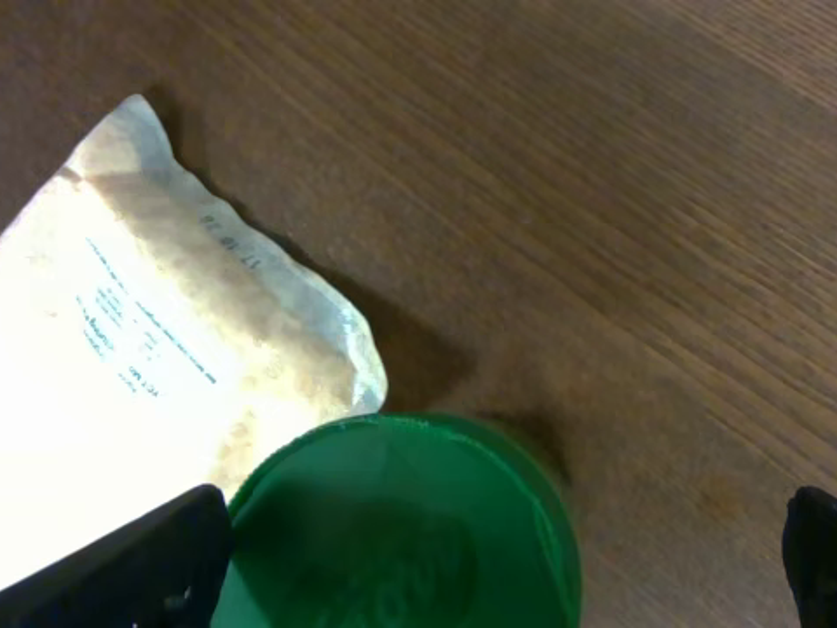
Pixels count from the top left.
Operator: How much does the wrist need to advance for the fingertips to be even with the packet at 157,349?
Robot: 0.080 metres forward.
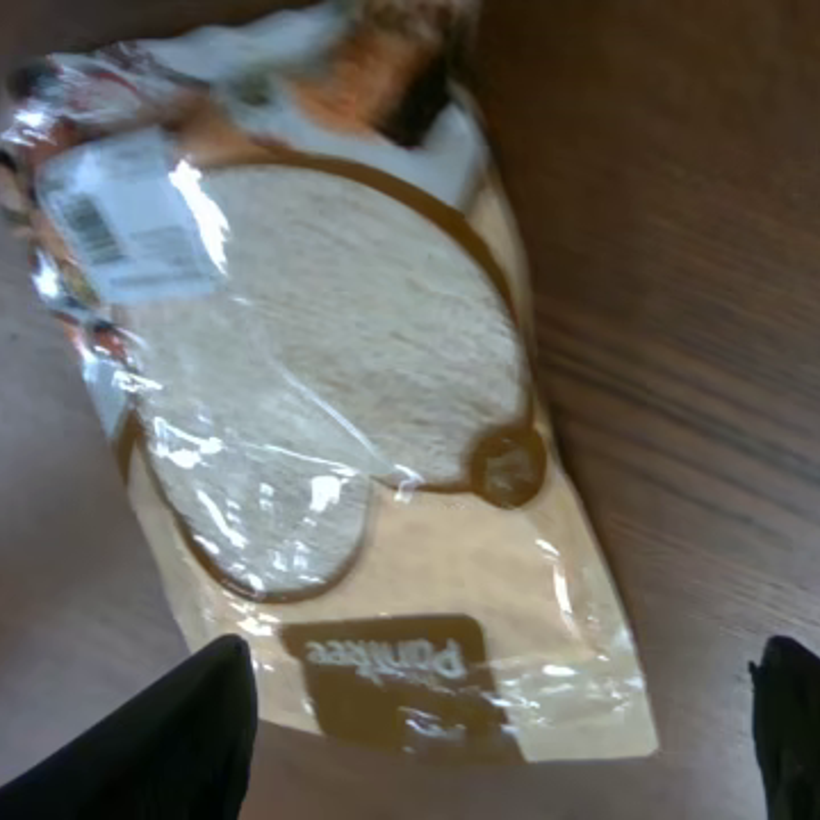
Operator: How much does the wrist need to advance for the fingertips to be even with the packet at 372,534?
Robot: 0.108 metres forward.
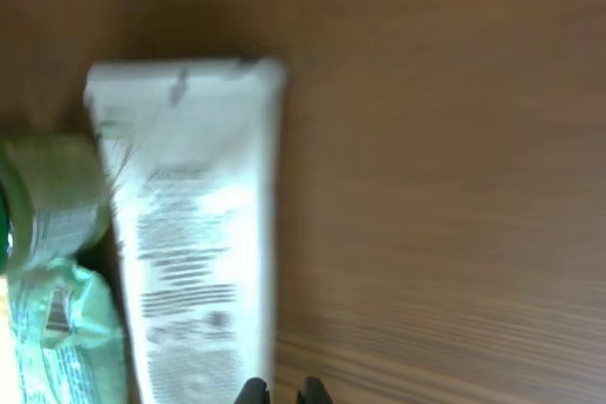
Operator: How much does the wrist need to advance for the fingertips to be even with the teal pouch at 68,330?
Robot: 0.111 metres forward.
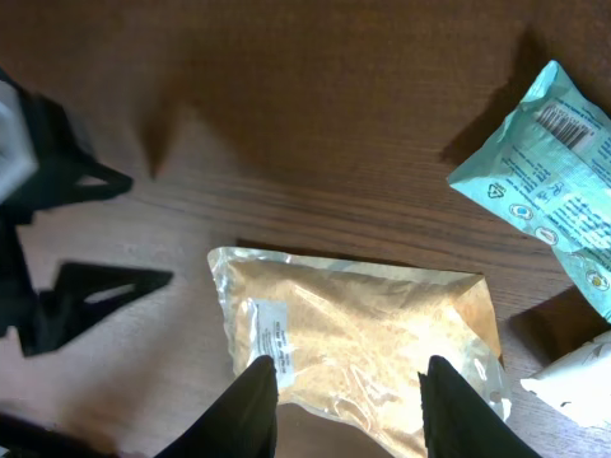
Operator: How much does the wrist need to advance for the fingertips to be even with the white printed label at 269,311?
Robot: 0.186 metres forward.
